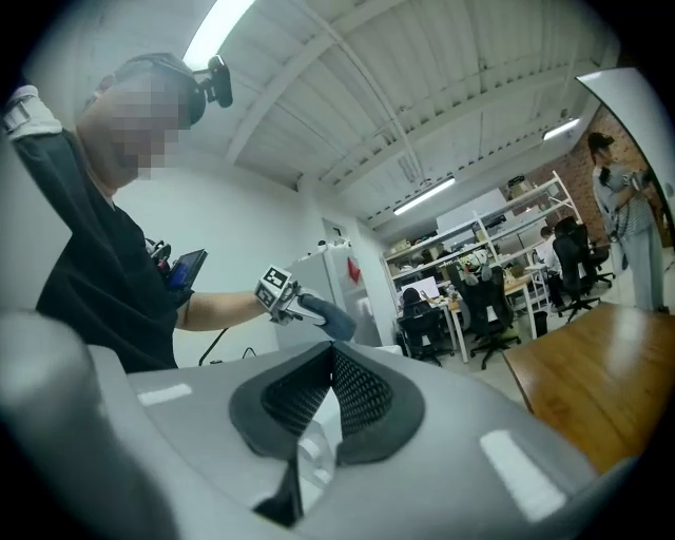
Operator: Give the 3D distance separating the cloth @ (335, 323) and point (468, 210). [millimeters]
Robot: 4341 millimeters
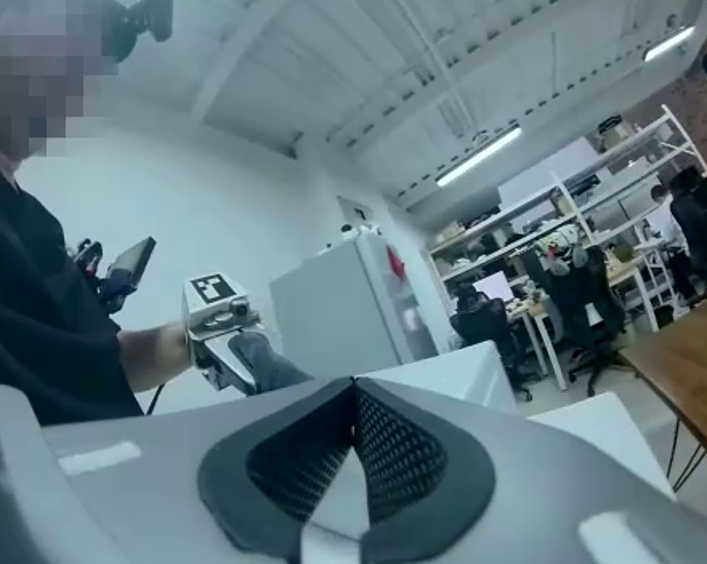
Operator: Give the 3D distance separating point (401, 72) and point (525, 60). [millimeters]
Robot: 1368 millimeters
